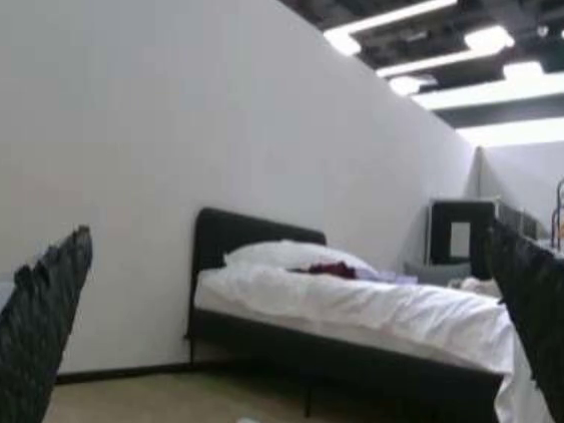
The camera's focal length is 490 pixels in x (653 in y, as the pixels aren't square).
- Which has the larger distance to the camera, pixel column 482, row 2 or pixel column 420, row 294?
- Pixel column 482, row 2
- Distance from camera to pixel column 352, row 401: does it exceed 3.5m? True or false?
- False
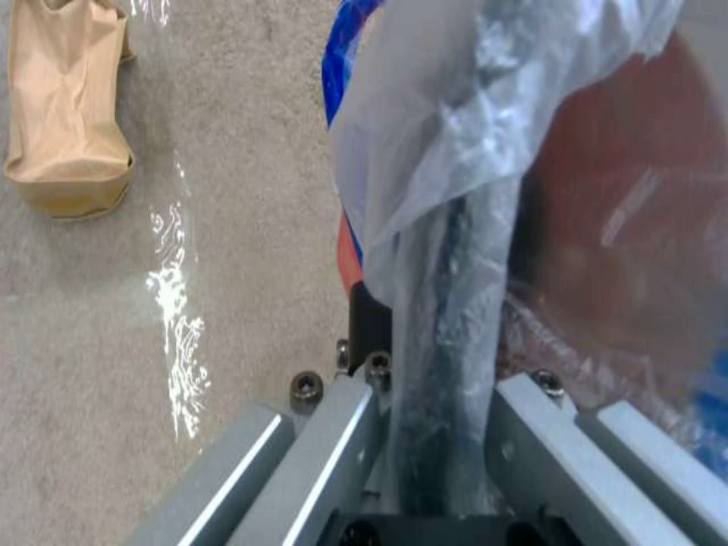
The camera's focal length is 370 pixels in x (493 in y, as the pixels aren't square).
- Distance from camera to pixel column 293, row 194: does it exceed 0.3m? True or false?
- True
